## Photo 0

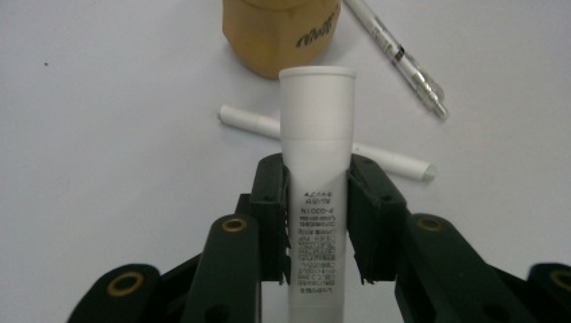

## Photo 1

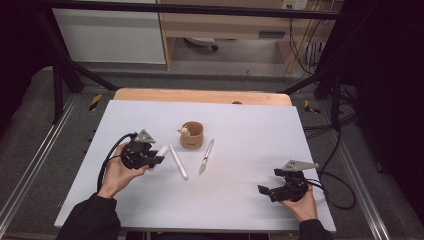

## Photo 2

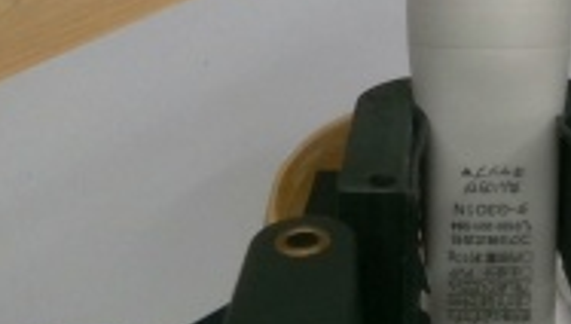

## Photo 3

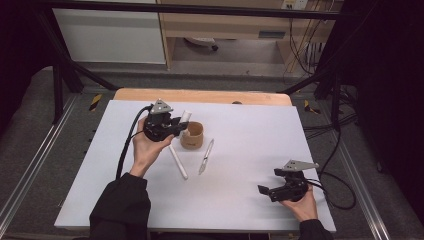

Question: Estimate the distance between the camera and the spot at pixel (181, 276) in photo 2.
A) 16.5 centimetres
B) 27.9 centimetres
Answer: B)

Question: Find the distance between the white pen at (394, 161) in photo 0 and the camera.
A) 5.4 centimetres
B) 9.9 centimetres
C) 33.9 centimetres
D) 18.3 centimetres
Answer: D)

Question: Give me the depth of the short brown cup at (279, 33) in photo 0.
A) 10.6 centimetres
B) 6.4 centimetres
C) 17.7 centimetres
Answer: C)

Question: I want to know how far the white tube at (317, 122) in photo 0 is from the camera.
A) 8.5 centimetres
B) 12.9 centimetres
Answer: A)

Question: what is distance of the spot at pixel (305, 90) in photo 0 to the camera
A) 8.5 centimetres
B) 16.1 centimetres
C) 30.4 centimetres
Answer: A)

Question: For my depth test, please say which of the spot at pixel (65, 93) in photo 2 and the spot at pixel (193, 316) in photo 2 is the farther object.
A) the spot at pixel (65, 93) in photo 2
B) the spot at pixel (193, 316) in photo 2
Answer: A)

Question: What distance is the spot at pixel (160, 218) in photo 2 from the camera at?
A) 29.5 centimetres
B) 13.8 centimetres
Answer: A)

